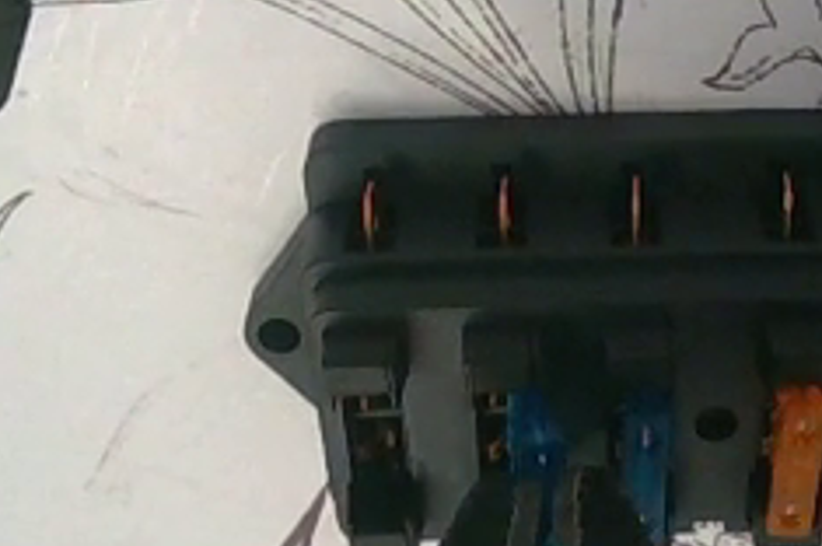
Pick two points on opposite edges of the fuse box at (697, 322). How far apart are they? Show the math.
True span ≈ 4.8 cm
Edge pixels: (693, 117), (701, 523)
Apparent span = √((701 - 693)² + (523 - 117)²) = 406 px
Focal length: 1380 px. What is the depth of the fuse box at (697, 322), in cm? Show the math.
Distance = focal length × true span / apparent span = 1380 × 4.8 / 406 = 16.3 cm
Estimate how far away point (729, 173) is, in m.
0.159
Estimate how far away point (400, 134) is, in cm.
16.1
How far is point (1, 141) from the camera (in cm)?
16.6
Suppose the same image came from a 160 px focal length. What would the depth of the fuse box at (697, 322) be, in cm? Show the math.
Distance = focal length × true span / apparent span = 160 × 4.8 / 406 = 1.9 cm
